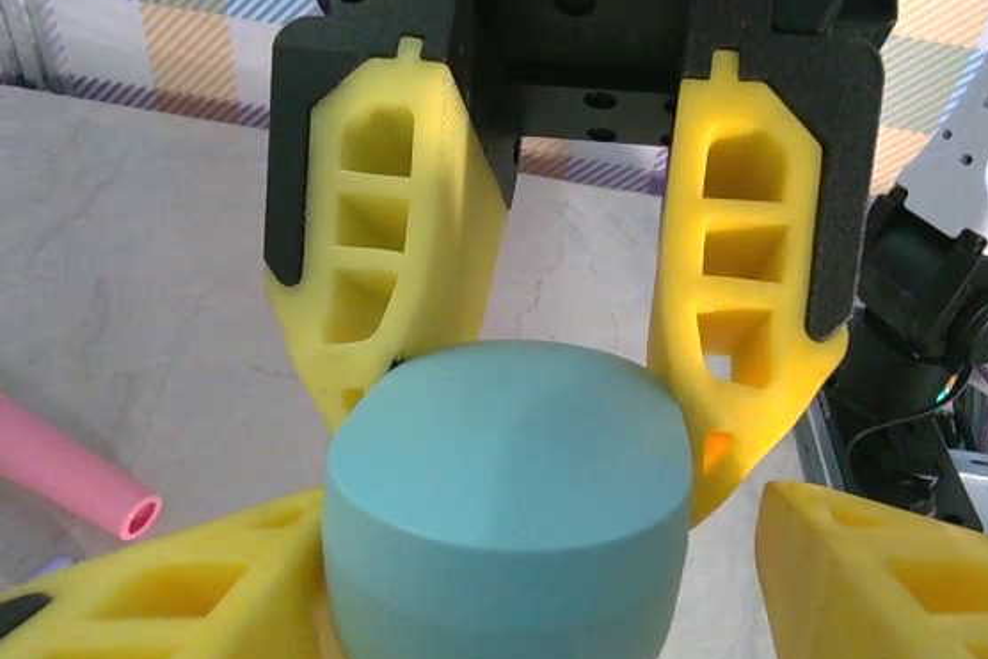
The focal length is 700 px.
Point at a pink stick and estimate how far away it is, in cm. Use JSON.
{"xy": [70, 464], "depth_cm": 31.6}
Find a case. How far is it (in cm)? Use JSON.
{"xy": [507, 487], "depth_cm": 6.6}
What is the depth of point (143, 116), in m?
0.641
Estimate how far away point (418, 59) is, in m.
0.096
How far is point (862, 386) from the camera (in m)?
0.423
